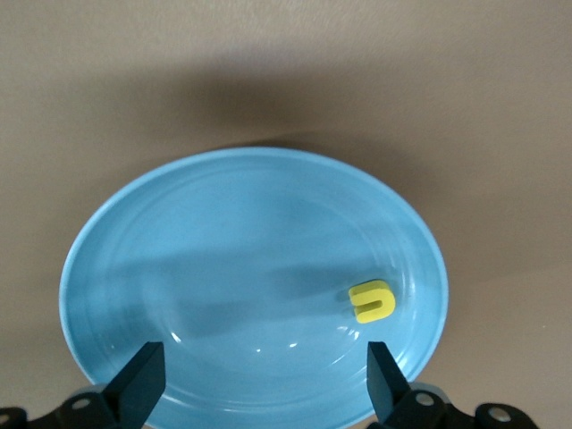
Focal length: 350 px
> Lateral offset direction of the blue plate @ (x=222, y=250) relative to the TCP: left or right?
Confirmed: left.
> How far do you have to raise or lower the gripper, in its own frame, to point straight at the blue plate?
Offset is 43 millimetres up.
